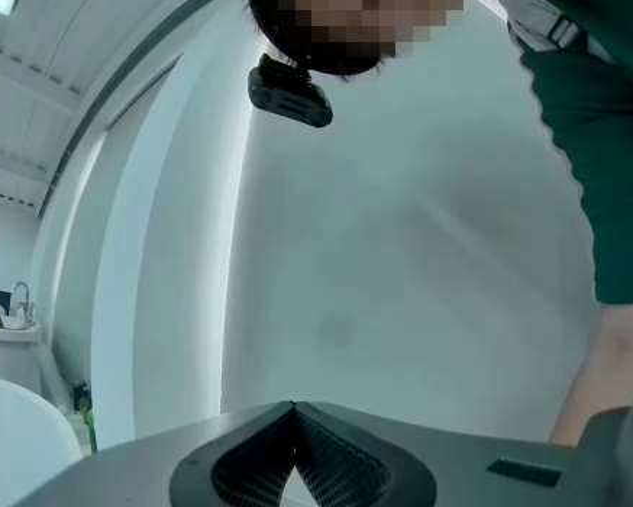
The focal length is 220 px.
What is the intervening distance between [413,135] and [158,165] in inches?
16.82

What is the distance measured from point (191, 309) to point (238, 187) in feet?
0.936

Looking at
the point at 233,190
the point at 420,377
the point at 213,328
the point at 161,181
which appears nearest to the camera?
the point at 420,377

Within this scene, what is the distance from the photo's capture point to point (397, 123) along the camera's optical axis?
0.372 m

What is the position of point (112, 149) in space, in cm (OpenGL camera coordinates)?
(-132.4, 78.0, -107.9)

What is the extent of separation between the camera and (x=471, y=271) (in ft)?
0.863

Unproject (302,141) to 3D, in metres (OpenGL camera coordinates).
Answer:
(-0.025, 0.232, -0.440)

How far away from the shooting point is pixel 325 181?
0.388 m

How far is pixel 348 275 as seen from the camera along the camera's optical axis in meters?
0.323

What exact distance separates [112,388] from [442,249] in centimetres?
55.1

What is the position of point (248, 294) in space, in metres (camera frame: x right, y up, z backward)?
(-0.123, -0.073, -0.377)

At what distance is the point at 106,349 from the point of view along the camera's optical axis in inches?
9.67

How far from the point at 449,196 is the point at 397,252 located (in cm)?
11.6

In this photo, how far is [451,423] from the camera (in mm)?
208

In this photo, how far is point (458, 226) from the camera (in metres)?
0.287

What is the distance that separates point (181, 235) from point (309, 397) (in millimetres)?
336

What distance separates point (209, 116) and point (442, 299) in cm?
54.2

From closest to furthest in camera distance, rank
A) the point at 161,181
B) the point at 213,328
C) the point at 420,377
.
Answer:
the point at 420,377
the point at 161,181
the point at 213,328

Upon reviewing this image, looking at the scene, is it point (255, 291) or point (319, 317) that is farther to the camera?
point (255, 291)

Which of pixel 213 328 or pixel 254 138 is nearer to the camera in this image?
pixel 213 328

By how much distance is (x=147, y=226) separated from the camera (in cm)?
27.1

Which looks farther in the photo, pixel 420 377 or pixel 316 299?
pixel 316 299

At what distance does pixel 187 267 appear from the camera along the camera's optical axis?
13.00 inches
